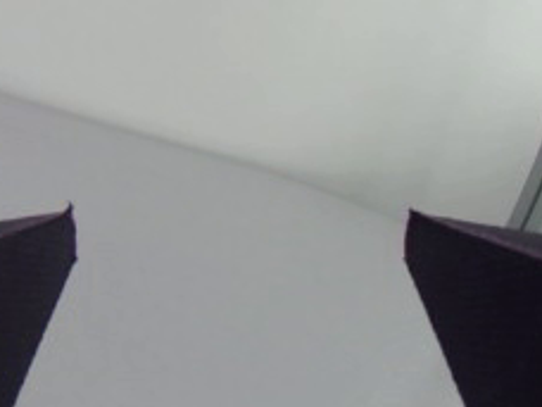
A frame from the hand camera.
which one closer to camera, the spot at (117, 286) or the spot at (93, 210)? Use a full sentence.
Of the spot at (117, 286) and the spot at (93, 210), the shallower in depth is the spot at (117, 286).
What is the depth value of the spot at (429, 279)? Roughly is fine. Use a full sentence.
The spot at (429, 279) lies at roughly 4 in from the camera.
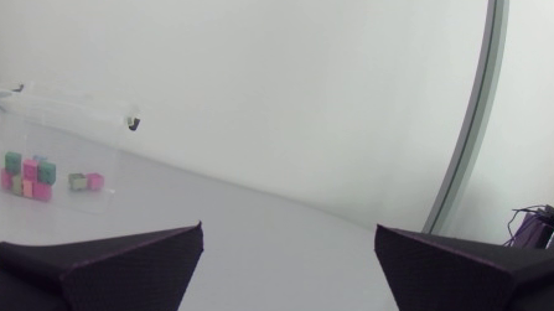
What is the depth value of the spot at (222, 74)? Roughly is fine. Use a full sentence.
The spot at (222, 74) lies at roughly 29 in from the camera.
